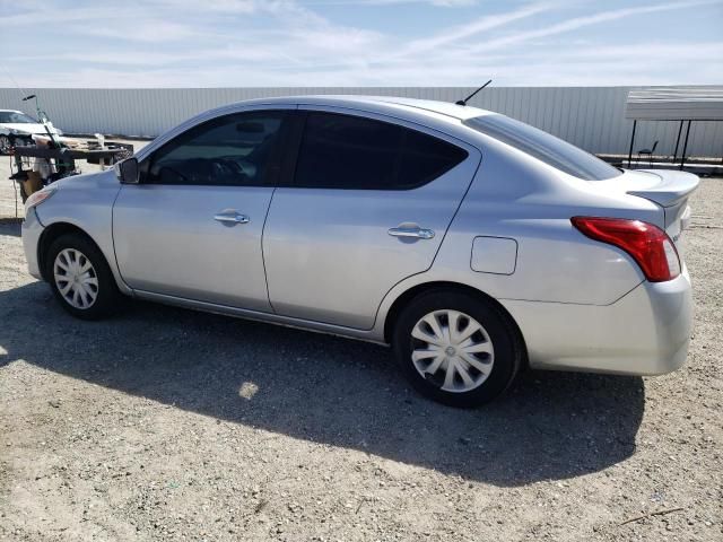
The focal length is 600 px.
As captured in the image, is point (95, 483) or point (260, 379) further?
point (260, 379)

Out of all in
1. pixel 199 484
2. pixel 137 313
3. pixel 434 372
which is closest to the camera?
pixel 199 484

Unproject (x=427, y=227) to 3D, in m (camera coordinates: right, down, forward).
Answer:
(0.35, -0.23, 3.21)

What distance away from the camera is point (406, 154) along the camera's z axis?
11.1ft

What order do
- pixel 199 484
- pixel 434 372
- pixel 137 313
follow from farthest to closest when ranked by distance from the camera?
1. pixel 137 313
2. pixel 434 372
3. pixel 199 484

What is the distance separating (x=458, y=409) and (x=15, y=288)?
4.29 meters

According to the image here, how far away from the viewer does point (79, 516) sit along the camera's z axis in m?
2.54

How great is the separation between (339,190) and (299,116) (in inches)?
23.2

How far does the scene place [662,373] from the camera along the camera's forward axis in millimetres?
3021

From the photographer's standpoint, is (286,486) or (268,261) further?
(268,261)

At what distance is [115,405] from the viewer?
342cm

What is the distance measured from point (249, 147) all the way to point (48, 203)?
1.82 m

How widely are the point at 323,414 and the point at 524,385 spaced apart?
1.26m

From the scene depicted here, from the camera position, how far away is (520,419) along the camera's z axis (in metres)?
3.31

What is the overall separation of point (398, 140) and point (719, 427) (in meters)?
2.35

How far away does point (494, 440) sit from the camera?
3.11 metres

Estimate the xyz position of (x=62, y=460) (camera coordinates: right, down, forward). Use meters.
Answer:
(-1.46, 0.92, 2.92)

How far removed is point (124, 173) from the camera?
4172mm

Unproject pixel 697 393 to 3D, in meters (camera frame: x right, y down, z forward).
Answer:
(2.01, 0.73, 3.59)

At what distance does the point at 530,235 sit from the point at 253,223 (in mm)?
1669

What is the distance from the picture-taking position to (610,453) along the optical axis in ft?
9.89

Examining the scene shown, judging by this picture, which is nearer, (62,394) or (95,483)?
(95,483)

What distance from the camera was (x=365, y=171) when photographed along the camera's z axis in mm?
3488
